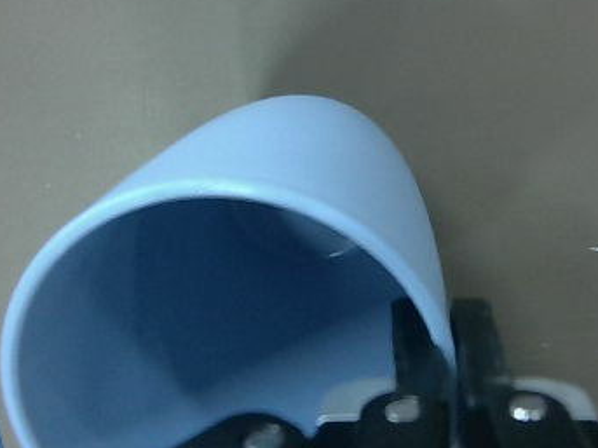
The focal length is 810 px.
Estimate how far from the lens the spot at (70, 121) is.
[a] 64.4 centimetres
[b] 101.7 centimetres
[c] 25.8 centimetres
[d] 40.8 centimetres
c
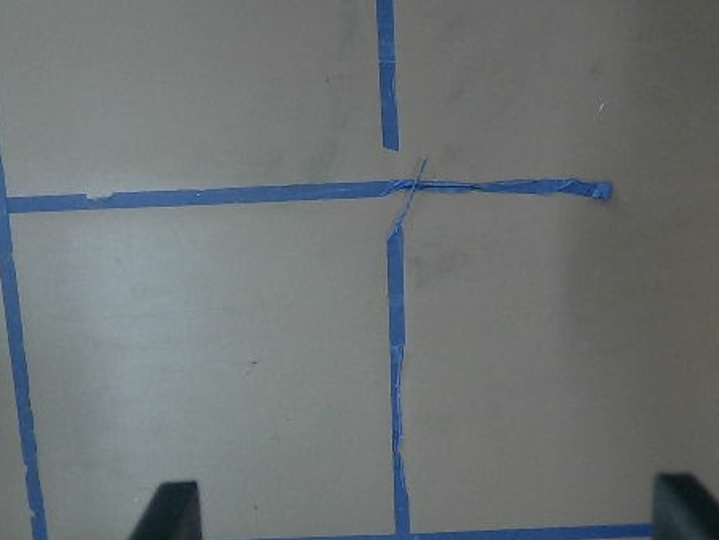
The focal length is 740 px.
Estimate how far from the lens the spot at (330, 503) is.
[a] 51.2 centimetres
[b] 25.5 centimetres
a
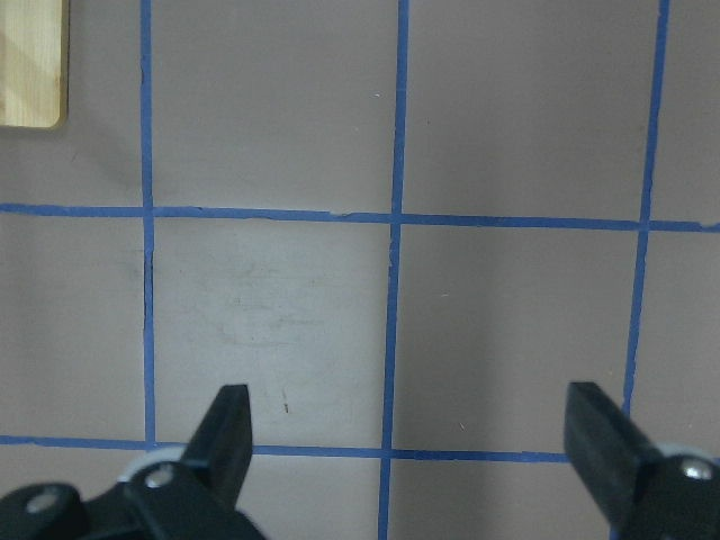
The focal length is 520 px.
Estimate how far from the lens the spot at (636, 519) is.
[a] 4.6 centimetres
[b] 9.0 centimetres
b
